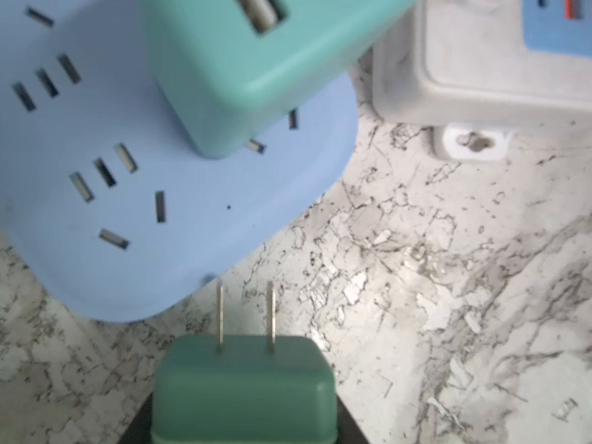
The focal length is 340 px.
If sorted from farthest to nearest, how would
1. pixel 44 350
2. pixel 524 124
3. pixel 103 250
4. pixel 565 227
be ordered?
pixel 565 227, pixel 524 124, pixel 44 350, pixel 103 250

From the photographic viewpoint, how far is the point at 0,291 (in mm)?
90

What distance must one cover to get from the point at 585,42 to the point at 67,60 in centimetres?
14.5

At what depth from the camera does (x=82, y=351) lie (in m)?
0.097

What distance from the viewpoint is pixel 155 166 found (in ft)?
0.252

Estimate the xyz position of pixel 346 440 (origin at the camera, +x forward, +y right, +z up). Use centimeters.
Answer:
(7.8, 1.0, -4.5)

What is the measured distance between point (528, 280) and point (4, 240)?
0.610ft

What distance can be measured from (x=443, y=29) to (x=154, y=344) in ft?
0.404

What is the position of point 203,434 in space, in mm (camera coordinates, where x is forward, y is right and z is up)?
(66, -19, -40)

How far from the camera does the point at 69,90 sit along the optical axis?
0.072 m

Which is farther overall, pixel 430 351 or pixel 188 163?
pixel 430 351

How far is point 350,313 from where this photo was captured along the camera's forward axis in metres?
0.125

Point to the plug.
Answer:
(244, 390)

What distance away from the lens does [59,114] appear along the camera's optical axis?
7.1 cm

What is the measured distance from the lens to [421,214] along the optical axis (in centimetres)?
13.4

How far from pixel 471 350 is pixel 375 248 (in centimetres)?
5.2

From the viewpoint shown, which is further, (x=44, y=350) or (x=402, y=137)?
(x=402, y=137)

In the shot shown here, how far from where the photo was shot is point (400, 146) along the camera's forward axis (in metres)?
0.132
